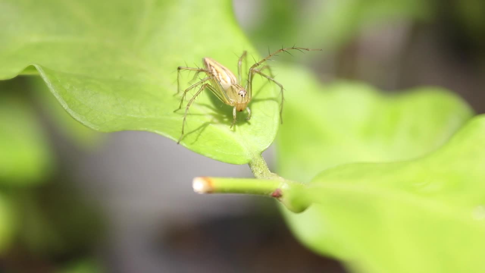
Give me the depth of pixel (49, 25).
8.9 cm
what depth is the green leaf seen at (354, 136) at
11.2 cm
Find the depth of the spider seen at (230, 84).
9.9 cm
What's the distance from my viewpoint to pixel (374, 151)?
11.0 cm
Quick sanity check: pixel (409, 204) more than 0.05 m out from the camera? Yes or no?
yes
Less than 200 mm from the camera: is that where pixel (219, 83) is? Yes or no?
yes
